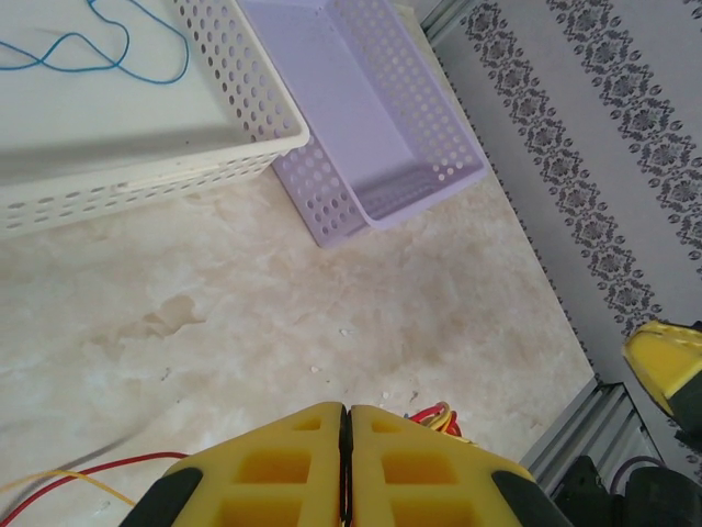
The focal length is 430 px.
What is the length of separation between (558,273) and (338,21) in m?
0.549

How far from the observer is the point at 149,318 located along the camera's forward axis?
0.314 metres

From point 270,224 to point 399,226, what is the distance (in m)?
0.179

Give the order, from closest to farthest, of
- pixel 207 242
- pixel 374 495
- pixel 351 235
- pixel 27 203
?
pixel 374 495 < pixel 27 203 < pixel 207 242 < pixel 351 235

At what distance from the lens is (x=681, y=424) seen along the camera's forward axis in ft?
0.916

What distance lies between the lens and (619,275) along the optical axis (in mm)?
692

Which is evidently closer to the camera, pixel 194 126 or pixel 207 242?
pixel 207 242

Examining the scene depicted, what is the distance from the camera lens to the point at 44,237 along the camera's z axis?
0.959 feet

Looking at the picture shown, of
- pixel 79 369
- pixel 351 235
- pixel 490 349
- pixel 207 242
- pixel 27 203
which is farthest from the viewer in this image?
pixel 490 349

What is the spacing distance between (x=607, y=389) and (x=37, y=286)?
0.798m

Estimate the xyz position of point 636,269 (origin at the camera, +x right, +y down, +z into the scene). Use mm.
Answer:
(461, 4, 672)

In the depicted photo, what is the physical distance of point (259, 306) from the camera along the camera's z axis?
0.371 meters

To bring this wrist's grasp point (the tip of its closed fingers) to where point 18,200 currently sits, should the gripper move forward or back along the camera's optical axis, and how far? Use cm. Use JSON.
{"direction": "forward", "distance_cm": 12.8}

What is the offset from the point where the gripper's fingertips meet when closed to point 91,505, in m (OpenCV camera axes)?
(-0.151, 0.108, 0.161)

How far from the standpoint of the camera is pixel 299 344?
381mm

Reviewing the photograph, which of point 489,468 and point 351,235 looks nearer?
point 489,468

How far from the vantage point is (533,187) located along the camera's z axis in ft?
2.501

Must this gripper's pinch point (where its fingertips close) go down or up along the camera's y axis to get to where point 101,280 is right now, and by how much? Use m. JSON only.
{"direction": "up", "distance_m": 0.025}

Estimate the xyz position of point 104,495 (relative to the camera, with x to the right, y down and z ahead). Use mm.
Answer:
(-146, 139, 260)

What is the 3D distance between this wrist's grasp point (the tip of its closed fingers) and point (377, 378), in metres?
0.334

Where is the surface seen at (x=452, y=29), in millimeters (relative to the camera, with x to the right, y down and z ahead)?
(206, -450, 809)

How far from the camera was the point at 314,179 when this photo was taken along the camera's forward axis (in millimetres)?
398

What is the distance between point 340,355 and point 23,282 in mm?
251

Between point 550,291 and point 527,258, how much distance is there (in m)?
0.066

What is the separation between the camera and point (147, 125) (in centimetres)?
36.8

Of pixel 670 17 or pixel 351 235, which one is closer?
pixel 351 235

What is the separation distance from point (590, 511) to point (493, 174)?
49.6 centimetres
